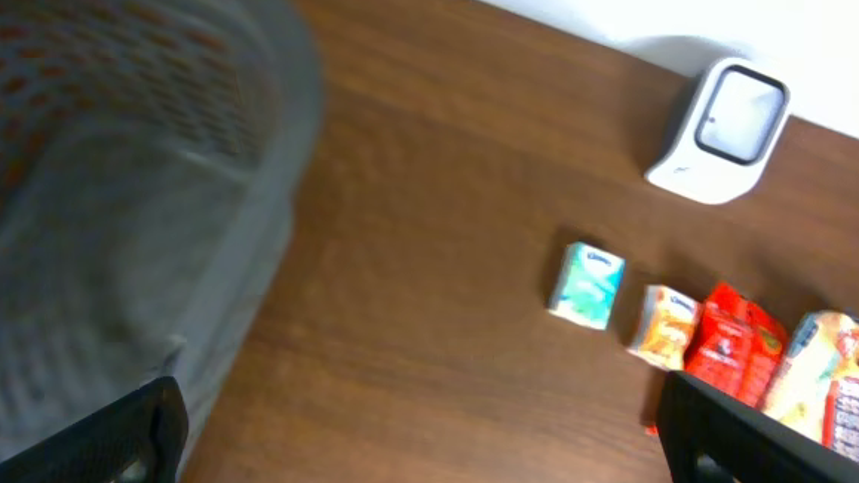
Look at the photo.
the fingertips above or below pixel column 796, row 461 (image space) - above
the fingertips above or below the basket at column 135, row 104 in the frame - below
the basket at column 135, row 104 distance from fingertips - 430 millimetres
